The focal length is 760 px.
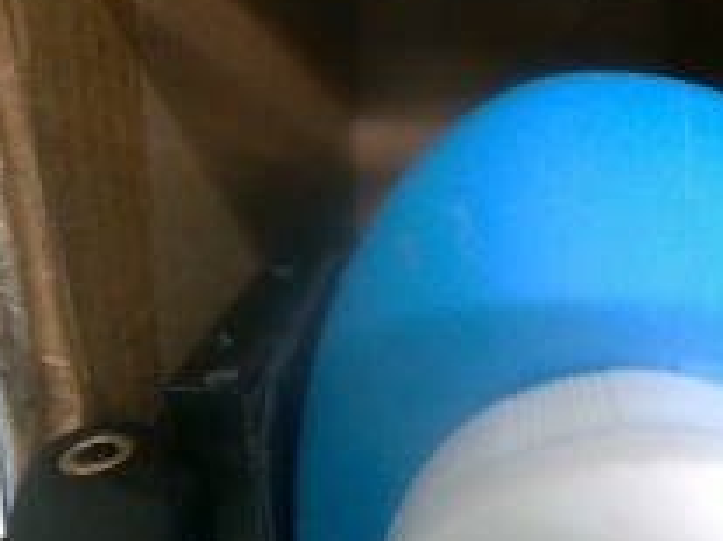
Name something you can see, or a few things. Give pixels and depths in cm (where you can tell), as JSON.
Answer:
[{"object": "cardboard walls", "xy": [169, 151]}, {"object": "blue bottle", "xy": [609, 239], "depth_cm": 6.7}, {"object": "white cap", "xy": [644, 532]}]

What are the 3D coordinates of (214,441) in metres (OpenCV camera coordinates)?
(-0.013, 0.016, 0.075)

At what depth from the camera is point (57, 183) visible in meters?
0.071

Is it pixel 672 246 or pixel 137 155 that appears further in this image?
pixel 137 155

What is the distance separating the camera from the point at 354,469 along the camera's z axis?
2.99 inches

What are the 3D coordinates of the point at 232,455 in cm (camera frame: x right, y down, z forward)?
(-1.2, 1.8, 7.5)

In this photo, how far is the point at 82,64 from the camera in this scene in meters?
0.075

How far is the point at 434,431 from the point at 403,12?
0.173m

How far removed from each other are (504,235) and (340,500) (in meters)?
0.031

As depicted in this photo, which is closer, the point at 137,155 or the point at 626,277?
the point at 626,277

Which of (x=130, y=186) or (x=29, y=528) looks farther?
(x=130, y=186)

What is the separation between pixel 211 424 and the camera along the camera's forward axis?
7.4 centimetres

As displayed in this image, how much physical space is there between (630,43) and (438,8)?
0.057 meters

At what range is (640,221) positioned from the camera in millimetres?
66

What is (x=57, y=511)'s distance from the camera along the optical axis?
6.5 cm

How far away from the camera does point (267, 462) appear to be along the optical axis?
7.6 cm

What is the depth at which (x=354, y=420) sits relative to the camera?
0.249ft
